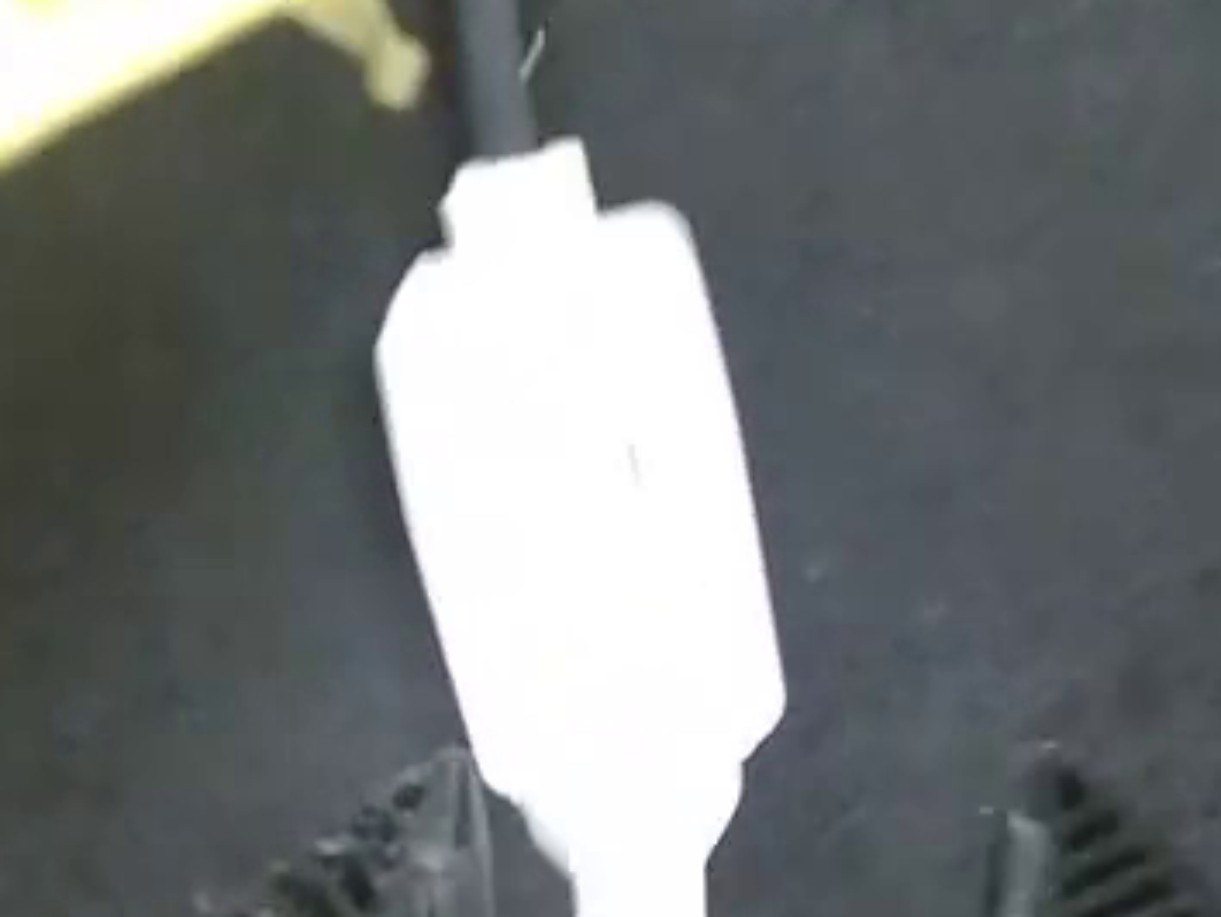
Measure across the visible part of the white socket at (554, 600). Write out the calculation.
Physical size ≈ 3.0 cm
Edges: (435, 628), (761, 553)
Size in pixels = √((761 - 435)² + (628 - 553)²) = 335 px
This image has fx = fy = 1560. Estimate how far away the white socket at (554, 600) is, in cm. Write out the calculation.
Distance = focal length · physical size / size in pixels = 1560 · 3.0 / 335 = 14.0 cm
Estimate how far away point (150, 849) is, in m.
0.174
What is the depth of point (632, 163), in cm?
14.5
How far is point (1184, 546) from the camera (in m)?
0.163
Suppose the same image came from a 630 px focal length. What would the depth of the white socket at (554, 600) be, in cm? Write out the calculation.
Distance = focal length · physical size / size in pixels = 630 · 3.0 / 335 = 5.6 cm
